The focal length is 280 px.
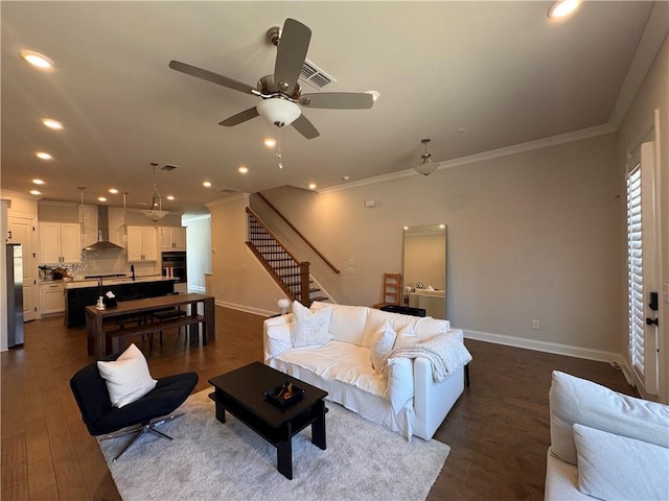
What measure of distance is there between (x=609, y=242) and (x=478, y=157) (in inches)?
82.0

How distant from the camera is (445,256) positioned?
498 cm

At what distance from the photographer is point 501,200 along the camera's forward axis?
4.45 metres

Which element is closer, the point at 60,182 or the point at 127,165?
the point at 127,165

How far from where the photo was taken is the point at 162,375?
354 cm

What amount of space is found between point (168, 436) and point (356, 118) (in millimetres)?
3506

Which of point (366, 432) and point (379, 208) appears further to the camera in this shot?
point (379, 208)

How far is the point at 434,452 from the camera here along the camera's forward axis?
2.11 metres

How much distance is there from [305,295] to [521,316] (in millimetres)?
3849

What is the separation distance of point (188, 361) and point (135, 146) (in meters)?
3.06

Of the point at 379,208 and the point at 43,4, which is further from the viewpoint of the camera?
the point at 379,208

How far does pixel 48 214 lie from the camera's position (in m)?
7.27

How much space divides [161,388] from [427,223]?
4545 millimetres

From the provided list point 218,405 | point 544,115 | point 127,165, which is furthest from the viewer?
point 127,165

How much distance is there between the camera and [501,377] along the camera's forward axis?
3.34 meters

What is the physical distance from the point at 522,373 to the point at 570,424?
8.09ft

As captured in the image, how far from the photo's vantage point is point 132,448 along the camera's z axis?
7.14 feet

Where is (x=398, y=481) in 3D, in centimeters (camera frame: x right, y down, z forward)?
(42, 150, 184)

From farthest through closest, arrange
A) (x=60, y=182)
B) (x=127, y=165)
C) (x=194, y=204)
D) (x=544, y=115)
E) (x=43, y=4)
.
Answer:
(x=194, y=204), (x=60, y=182), (x=127, y=165), (x=544, y=115), (x=43, y=4)

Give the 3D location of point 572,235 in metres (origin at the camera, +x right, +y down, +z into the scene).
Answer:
(3.28, -0.21, 3.92)

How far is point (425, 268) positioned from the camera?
5.17m

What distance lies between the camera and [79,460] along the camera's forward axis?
2.10 m

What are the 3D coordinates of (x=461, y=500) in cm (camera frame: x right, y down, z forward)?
(77, 152, 172)
